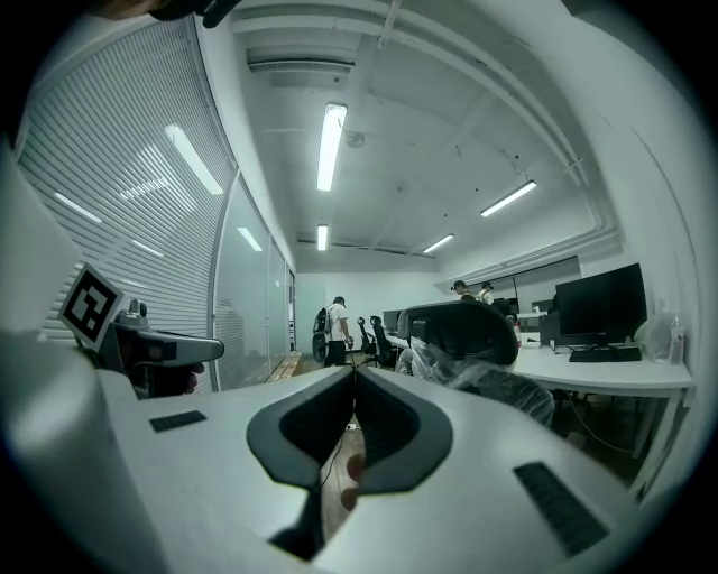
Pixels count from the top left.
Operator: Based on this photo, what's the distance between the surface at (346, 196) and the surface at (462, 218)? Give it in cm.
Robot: Roughly 309 cm
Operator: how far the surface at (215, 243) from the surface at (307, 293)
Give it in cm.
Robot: Roughly 397 cm
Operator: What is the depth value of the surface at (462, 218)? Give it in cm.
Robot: Roughly 394 cm
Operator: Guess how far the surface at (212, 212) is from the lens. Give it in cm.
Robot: Roughly 91 cm
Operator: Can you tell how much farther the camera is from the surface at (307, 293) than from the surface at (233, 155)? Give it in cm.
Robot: Roughly 389 cm
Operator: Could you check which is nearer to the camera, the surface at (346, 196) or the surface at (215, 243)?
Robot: The surface at (215, 243)
